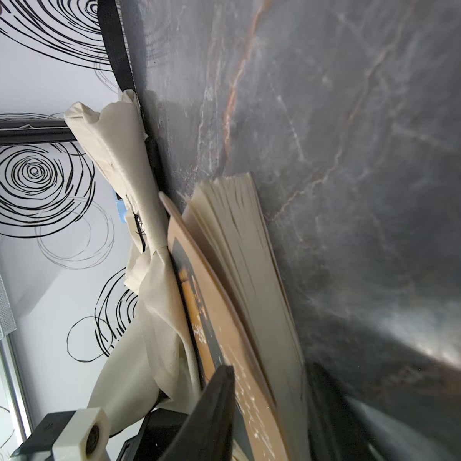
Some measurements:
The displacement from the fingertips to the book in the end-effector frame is 2.3 cm to the left, 4.3 cm up and 3.4 cm forward.
